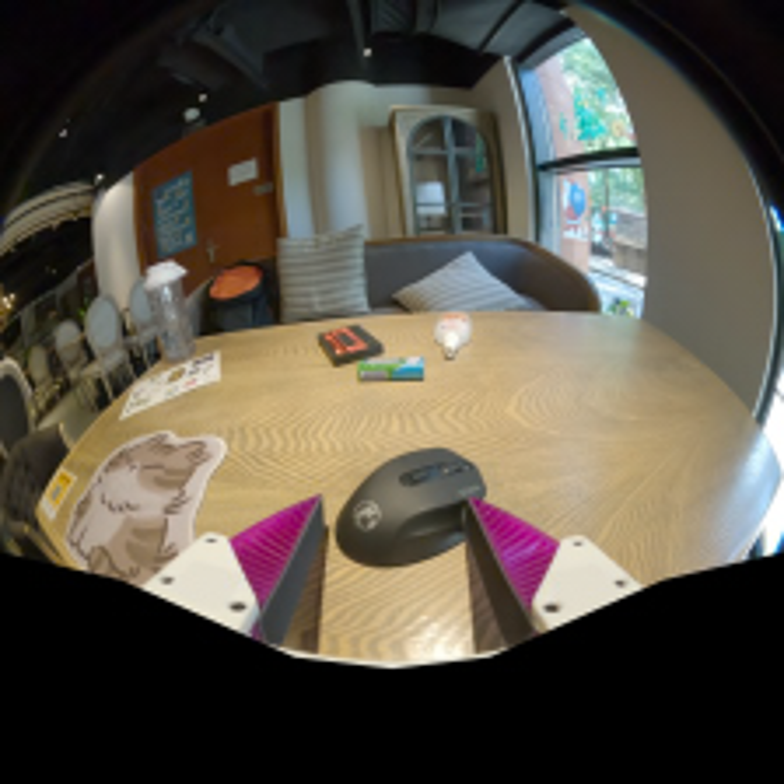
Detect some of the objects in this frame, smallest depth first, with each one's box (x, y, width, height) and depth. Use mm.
- black computer mouse: [336, 448, 150, 119], 181 mm
- green blue small box: [357, 357, 67, 25], 399 mm
- clear plastic bottle: [144, 259, 52, 105], 461 mm
- white printed paper: [119, 350, 101, 70], 474 mm
- black and orange box: [318, 326, 67, 42], 477 mm
- chair: [186, 276, 28, 60], 1248 mm
- striped pillow: [392, 252, 150, 60], 1252 mm
- striped pillow: [276, 224, 95, 98], 1334 mm
- gray sofa: [189, 238, 413, 98], 1405 mm
- wooden glass-door cabinet: [392, 105, 112, 129], 1885 mm
- brown wooden door: [133, 105, 151, 189], 2107 mm
- white printed paper: [228, 158, 31, 28], 2142 mm
- chair: [126, 280, 32, 88], 2327 mm

